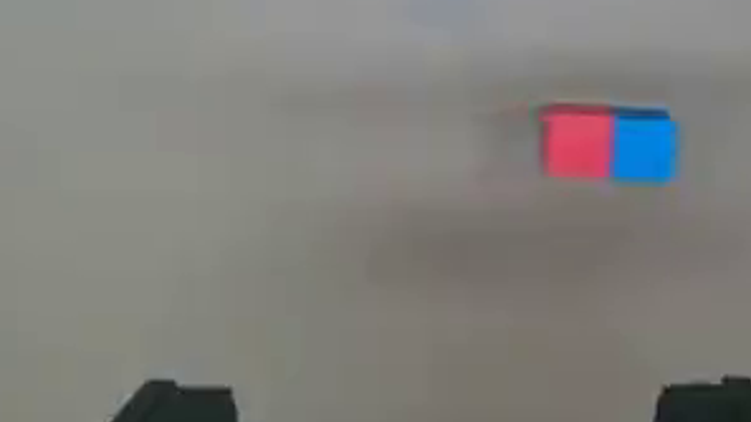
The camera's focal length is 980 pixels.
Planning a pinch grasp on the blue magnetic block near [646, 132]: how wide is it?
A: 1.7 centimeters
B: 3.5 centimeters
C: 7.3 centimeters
B
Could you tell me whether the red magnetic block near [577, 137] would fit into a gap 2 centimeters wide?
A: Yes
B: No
B
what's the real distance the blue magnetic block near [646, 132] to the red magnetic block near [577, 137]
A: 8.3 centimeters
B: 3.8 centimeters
B
